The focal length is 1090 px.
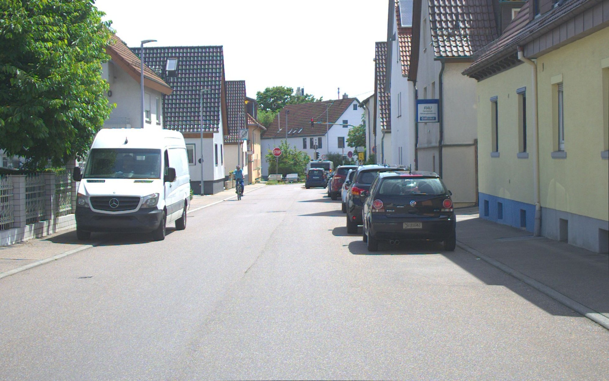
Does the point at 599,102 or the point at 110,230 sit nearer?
the point at 599,102

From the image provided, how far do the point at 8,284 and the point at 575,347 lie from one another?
361 inches

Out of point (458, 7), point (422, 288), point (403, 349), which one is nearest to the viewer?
point (403, 349)

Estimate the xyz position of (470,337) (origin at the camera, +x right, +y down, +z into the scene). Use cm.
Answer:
(152, 135, 981)

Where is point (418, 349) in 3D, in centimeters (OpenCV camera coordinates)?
(99, 137, 921)

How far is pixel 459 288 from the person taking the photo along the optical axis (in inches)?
537

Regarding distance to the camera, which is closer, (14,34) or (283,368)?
(283,368)

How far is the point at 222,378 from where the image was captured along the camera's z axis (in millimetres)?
7919

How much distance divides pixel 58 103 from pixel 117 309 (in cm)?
1131

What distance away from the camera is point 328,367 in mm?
8410

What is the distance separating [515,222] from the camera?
82.6 ft

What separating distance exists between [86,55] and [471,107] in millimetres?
15226

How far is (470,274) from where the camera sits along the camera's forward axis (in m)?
15.3

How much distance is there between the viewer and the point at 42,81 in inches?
889

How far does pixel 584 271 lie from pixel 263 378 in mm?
7727

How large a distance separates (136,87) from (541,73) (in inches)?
1175

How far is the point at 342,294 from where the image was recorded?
1312 centimetres

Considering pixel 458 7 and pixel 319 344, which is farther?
pixel 458 7

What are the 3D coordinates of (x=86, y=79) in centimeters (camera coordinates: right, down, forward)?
(-469, -231, 2361)

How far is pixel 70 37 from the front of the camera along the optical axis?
82.4 ft

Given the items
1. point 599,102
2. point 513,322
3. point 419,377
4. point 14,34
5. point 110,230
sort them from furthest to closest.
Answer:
point 110,230, point 14,34, point 599,102, point 513,322, point 419,377

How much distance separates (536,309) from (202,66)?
6092 centimetres

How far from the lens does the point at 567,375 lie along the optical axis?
314 inches
